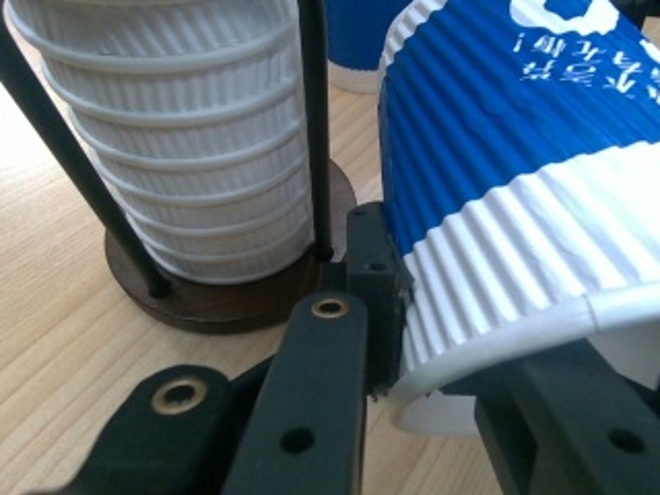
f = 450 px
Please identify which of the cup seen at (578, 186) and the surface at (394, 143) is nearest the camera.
the cup seen at (578, 186)
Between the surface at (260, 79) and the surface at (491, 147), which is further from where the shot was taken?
the surface at (260, 79)
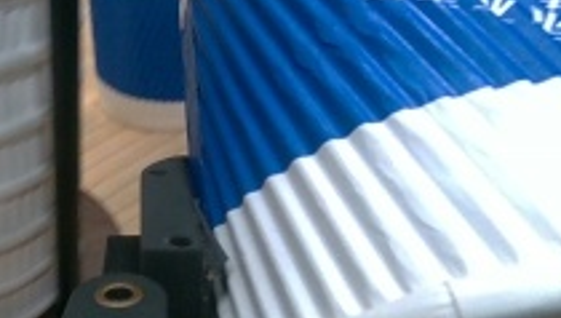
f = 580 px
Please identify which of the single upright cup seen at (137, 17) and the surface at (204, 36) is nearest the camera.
the surface at (204, 36)
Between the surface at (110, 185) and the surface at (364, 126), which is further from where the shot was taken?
the surface at (110, 185)
